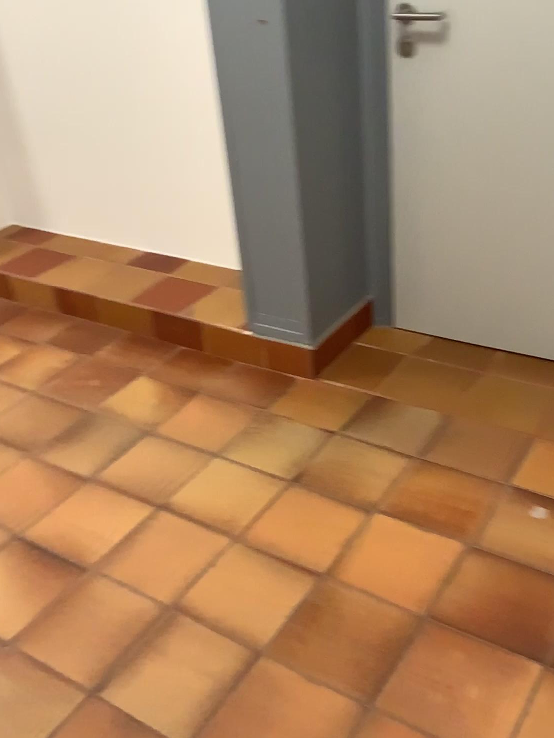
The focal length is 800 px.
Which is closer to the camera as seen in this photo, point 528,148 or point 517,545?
point 517,545

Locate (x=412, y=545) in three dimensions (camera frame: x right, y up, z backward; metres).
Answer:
(0.32, -0.42, -1.87)

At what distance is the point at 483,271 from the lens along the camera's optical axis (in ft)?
8.12

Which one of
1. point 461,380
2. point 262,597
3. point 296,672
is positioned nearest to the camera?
point 296,672

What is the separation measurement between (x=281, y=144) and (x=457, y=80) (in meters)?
0.53

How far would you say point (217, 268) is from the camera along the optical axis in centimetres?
303

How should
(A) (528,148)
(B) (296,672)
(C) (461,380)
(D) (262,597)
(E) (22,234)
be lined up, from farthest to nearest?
(E) (22,234)
(C) (461,380)
(A) (528,148)
(D) (262,597)
(B) (296,672)

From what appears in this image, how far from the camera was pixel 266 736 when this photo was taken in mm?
1471

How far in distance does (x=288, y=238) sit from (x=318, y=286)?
10.0 inches

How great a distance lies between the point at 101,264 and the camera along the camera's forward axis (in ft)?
10.5

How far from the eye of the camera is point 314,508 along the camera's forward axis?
2.02 m

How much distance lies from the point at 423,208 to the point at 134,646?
61.2 inches

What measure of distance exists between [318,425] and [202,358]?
1.87ft

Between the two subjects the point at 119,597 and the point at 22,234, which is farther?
the point at 22,234

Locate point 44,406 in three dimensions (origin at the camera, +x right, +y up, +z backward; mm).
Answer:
(-738, -120, -2550)

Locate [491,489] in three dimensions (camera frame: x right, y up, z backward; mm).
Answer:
(544, -306, -2015)

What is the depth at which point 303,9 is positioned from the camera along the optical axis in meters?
2.15

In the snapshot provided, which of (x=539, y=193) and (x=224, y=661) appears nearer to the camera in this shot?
(x=224, y=661)

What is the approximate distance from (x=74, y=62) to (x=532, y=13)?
1712mm

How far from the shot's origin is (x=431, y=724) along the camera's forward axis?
146 cm

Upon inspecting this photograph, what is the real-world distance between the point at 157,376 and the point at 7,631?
1067 millimetres

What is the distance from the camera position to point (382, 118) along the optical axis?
2.41 metres

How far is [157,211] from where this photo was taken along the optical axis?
3.14 meters
